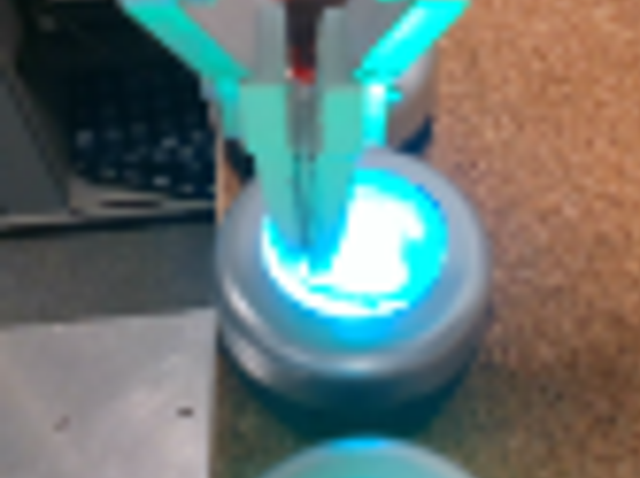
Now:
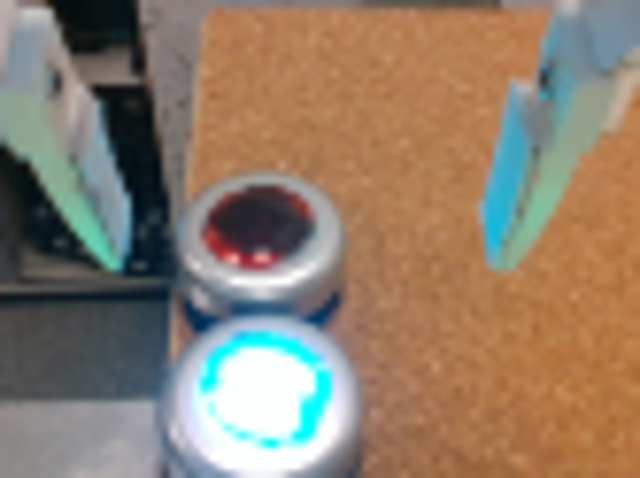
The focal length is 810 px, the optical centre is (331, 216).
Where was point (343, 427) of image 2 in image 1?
[465, 279]
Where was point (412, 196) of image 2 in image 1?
[515, 7]
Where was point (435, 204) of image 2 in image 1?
[547, 14]
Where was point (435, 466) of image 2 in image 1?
[585, 333]
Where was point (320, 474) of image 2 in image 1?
[438, 342]
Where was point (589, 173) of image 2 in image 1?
out of view
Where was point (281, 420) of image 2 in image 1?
[378, 271]
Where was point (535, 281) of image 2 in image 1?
out of view
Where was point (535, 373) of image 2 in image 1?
out of view
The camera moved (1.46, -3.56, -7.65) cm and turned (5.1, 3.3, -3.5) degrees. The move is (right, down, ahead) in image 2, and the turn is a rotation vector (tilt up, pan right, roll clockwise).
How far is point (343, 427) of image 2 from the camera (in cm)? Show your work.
Same point in image 1: (465, 279)
Lens distortion: small
Corrected for the turn = (465, 279) rotated by (-5.1, -3.3, 3.5) degrees = (412, 358)
Disparity in x = 412 - 343 = 69 px
Pixels from centre = 412 - 331 = 81 px
Depth = (focal length * move right - pixels from centre * move ahead) / disparity = (810 * 1.46 - 81 * (-7.65)) / 69 = (1182.6 - (-619.65)) / 69 = 1802.25 / 69 = 26.1 cm
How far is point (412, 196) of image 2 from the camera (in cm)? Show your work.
Same point in image 1: (515, 7)
Lens distortion: small
Corrected for the turn = (515, 7) rotated by (-5.1, -3.3, 3.5) degrees = (474, 94)
Disparity in y = 94 - 196 = -102 px
Pixels from centre = 94 - 216 = -122 px
Depth = (focal length * move down - pixels from centre * move ahead) / disparity = (810 * (-3.56) - (-122) * (-7.65)) / (-102) = (-2883.6 - 933.3) / (-102) = -3816.9 / (-102) = 37.4 cm
